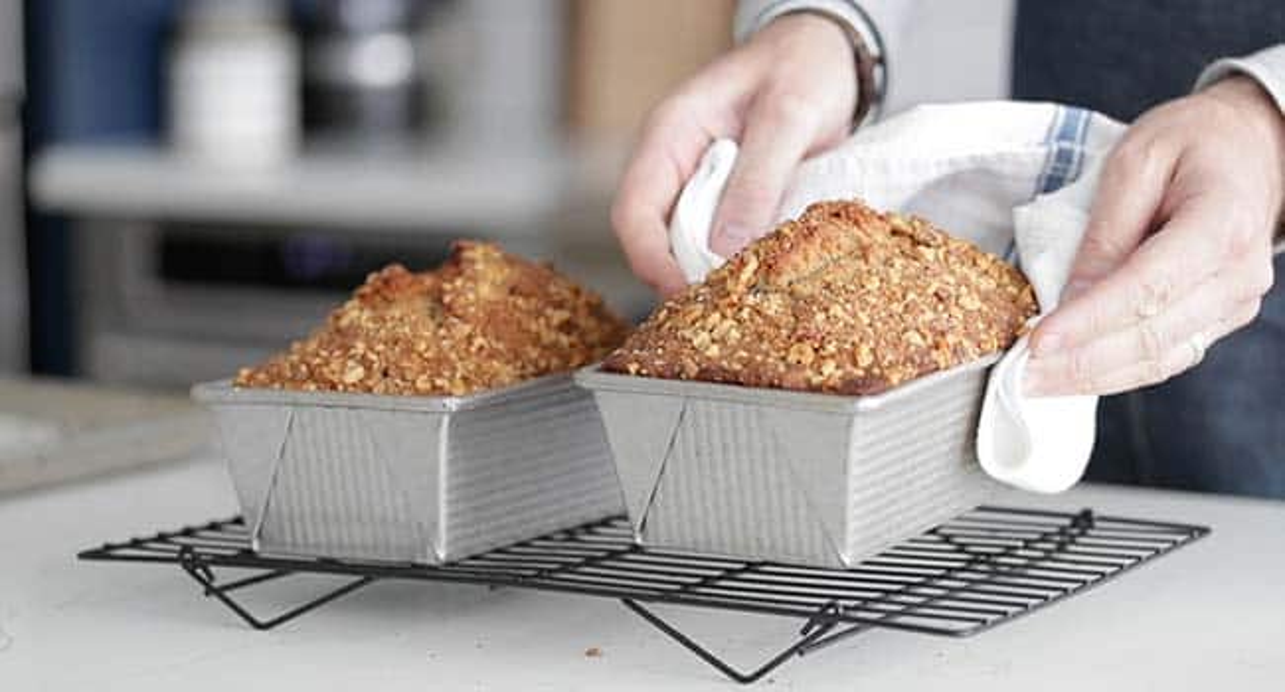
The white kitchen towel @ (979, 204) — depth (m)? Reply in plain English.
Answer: From the lens, the white kitchen towel @ (979, 204) is about 1.71 m away.
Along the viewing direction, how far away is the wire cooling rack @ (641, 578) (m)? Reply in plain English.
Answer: The wire cooling rack @ (641, 578) is at a depth of 1.56 m.
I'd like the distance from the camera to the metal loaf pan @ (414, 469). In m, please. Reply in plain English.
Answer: The metal loaf pan @ (414, 469) lies at roughly 1.54 m from the camera.
